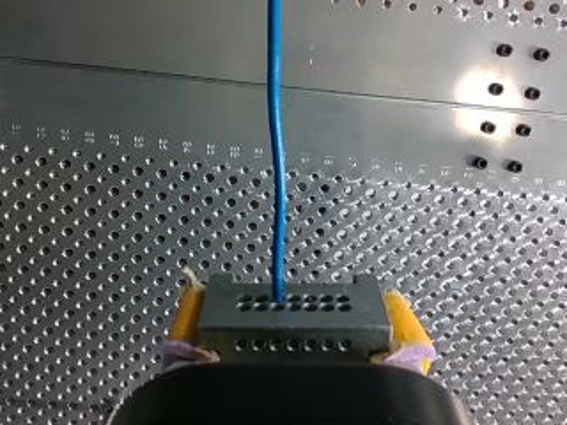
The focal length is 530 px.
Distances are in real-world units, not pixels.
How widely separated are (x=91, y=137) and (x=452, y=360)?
1.261ft

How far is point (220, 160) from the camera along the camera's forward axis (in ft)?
1.48

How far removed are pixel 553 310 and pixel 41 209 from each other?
468 mm

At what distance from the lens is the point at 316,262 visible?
1.564 feet

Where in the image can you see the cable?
[277,149]

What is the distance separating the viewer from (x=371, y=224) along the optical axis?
0.47 metres

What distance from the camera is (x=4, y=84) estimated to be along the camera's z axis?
431 mm

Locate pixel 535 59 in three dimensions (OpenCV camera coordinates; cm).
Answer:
(20.0, -12.1, 42.7)

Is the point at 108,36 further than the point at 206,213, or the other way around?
the point at 206,213

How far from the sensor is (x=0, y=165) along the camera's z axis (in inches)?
17.73

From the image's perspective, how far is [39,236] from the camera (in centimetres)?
46.8

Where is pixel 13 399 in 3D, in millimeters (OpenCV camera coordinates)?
(-263, 182, 519)

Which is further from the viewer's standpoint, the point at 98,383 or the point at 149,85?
the point at 98,383

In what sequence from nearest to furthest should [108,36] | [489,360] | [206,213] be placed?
1. [108,36]
2. [206,213]
3. [489,360]

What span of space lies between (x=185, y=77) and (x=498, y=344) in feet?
1.22

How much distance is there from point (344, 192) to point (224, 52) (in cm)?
15.2

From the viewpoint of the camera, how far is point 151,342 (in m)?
0.50

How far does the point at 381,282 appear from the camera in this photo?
0.48m
